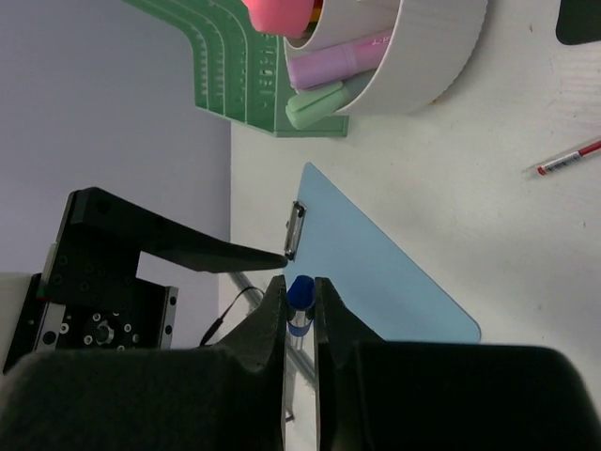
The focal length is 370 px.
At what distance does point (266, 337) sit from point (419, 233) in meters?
0.283

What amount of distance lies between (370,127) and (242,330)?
33.0 cm

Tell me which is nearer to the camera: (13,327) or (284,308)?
(284,308)

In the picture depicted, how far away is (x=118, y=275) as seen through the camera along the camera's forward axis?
0.215 m

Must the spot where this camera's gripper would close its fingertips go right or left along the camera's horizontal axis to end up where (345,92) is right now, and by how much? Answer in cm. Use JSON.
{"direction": "right", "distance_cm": 3.1}

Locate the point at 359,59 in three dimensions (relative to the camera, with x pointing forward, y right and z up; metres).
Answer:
(0.249, 0.037, 0.114)

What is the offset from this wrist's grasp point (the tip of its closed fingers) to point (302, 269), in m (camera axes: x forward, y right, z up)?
(0.402, -0.001, -0.038)

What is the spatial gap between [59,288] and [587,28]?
1.057 feet

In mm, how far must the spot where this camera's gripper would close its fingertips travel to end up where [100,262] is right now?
127

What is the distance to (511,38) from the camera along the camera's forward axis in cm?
24.8

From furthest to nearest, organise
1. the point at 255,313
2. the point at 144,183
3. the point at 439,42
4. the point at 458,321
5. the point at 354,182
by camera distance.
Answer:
the point at 144,183 > the point at 354,182 > the point at 458,321 > the point at 439,42 > the point at 255,313

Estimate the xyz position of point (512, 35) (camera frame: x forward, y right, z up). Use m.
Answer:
(0.247, 0.140, 0.130)

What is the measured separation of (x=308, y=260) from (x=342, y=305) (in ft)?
1.394

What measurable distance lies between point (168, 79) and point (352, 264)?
52.2 centimetres

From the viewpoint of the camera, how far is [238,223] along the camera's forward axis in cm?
77.7

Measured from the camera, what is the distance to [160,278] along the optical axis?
2.791 feet

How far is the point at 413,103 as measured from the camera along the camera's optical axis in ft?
0.919

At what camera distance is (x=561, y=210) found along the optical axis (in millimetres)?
235

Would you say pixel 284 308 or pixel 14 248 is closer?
pixel 284 308

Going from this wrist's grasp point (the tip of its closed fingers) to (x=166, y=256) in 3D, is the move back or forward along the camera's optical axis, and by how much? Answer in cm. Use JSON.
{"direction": "forward", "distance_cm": 8.7}

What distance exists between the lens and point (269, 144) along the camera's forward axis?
1.956ft

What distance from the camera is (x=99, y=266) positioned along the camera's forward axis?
0.672ft

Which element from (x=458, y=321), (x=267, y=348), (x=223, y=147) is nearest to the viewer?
(x=267, y=348)

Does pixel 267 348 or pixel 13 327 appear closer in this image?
pixel 267 348

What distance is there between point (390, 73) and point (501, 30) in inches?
3.63

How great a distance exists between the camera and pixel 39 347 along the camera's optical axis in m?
0.177

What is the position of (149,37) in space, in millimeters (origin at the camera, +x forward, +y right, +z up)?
(655, -278, 342)
